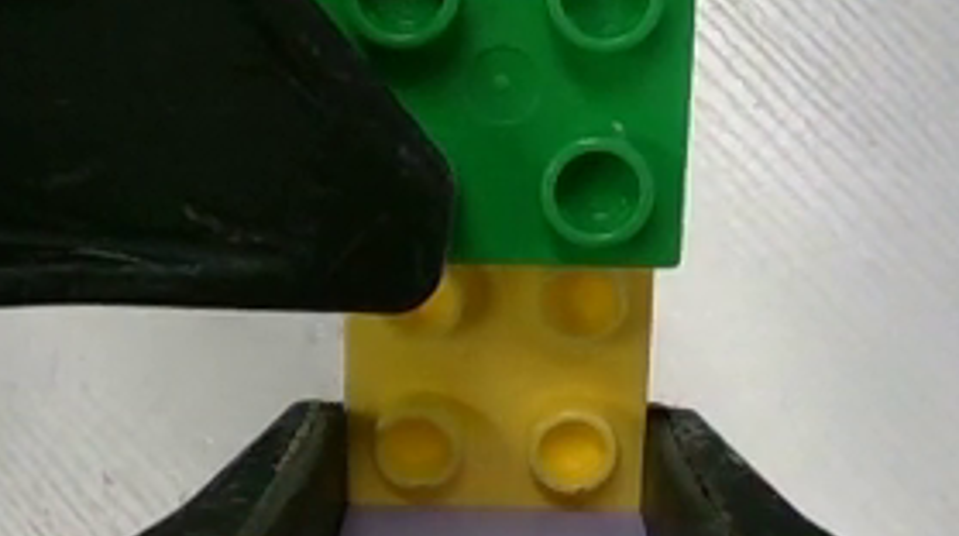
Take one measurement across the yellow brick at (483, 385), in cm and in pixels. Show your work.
Real span ≈ 3.0 cm
Endpoints: (344, 383), (643, 389)
Apparent span = sqrt((643 - 344)^2 + (389 - 383)^2) = 299 px
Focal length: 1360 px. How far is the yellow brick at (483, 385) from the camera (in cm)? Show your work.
Distance from the camera = focal length * real span / apparent span = 1360 * 3.0 / 299 = 13.6 cm
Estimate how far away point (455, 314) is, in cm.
13.5
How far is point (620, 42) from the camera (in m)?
0.110
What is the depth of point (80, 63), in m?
0.094
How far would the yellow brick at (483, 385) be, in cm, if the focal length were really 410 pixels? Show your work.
Distance from the camera = focal length * real span / apparent span = 410 * 3.0 / 299 = 4.1 cm
